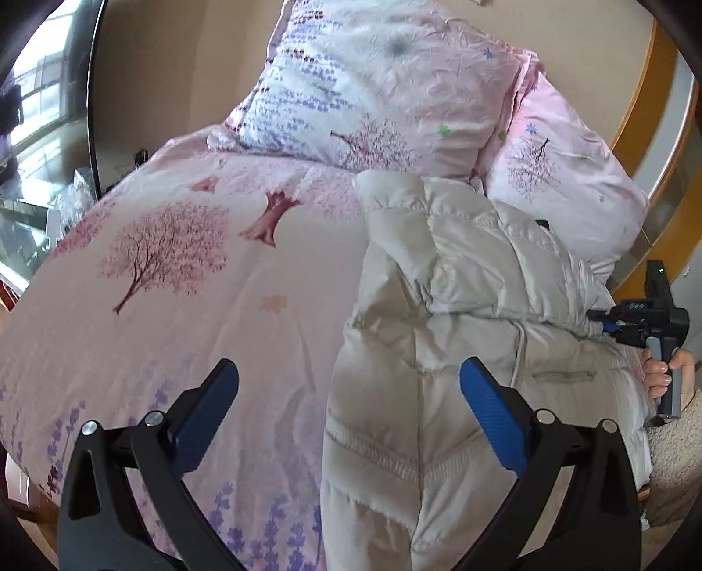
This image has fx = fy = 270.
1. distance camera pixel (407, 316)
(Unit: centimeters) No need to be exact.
20
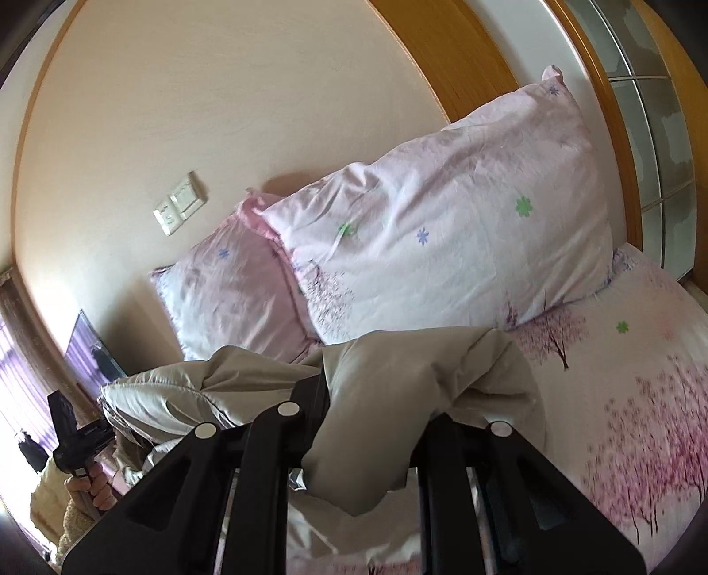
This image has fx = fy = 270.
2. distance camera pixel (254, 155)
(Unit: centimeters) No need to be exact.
47
